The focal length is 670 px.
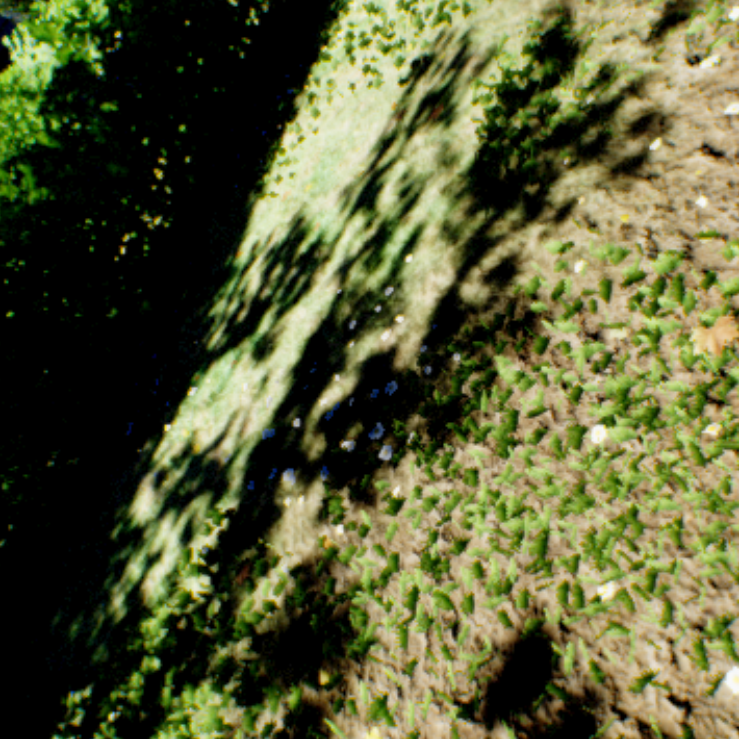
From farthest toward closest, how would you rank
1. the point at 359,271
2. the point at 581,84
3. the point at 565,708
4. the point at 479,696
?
the point at 359,271 > the point at 581,84 > the point at 479,696 > the point at 565,708

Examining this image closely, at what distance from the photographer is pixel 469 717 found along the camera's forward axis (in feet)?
8.37

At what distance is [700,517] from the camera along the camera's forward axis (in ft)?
7.29

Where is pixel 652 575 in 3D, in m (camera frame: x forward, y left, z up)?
(2.23, -1.00, -0.73)

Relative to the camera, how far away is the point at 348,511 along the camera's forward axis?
3649mm

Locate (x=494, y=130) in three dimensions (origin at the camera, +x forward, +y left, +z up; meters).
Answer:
(4.38, -0.84, 1.56)

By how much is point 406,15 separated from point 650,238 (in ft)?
14.8

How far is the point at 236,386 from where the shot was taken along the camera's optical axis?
5.47 meters

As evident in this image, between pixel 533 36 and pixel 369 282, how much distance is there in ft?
6.64

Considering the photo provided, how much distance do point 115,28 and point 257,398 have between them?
5.17 meters

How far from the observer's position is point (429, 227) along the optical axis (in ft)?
14.5

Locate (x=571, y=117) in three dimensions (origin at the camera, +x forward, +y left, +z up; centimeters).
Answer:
(395, -122, 150)

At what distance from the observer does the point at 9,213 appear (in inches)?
267

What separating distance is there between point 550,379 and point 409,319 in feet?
4.17

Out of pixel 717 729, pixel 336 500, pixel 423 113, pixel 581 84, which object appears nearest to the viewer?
pixel 717 729

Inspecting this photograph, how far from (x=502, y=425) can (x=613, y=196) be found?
1359 millimetres

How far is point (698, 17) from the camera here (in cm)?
354

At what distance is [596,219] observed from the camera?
3.36 metres

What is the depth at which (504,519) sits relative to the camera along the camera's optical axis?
2.78 m

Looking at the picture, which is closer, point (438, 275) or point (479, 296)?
point (479, 296)

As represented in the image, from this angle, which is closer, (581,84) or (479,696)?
(479,696)

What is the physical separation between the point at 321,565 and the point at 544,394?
4.97ft

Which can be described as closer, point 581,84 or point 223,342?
point 581,84
